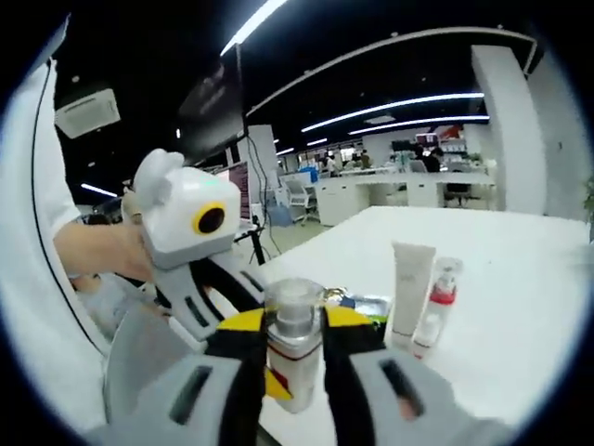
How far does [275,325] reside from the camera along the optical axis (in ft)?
0.330

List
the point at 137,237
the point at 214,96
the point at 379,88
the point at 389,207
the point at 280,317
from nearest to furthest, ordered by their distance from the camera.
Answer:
the point at 280,317, the point at 137,237, the point at 214,96, the point at 389,207, the point at 379,88

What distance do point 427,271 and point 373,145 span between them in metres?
5.821

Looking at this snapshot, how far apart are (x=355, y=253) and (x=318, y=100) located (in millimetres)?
4369

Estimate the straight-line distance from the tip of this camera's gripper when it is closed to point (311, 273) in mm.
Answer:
448

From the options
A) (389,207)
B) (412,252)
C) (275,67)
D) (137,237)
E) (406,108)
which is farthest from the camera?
(406,108)

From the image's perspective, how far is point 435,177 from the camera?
2.034m

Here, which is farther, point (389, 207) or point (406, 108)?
point (406, 108)

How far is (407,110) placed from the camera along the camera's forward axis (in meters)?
4.118

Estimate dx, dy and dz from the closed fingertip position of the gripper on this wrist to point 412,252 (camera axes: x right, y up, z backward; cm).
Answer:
(13.6, 1.7, -8.4)

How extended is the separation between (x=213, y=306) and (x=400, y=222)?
0.876 m

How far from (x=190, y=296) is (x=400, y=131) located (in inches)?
237.90

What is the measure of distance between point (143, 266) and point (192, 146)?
0.782 metres

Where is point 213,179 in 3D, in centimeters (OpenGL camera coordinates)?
(-5.7, 2.9, -12.5)

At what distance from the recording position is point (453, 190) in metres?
2.133

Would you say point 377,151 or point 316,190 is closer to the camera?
point 316,190

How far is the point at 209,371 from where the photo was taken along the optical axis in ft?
0.153

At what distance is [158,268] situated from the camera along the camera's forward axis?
11.4 cm

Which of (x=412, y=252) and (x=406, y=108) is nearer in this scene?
(x=412, y=252)

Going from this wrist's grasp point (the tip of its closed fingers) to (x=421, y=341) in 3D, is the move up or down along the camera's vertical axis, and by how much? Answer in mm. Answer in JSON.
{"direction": "down", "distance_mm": 90}

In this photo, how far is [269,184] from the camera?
4404 mm

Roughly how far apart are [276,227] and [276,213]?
0.909 ft

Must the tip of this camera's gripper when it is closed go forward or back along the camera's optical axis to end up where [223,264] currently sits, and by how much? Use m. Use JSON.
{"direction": "forward", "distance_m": 0.026}

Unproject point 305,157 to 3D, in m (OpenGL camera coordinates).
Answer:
(0.299, 1.811, -5.284)

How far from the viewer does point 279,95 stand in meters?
3.458

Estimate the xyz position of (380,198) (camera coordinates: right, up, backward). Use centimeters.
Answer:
(144.0, 39.7, -307.3)

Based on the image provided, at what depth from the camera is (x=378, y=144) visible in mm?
5021
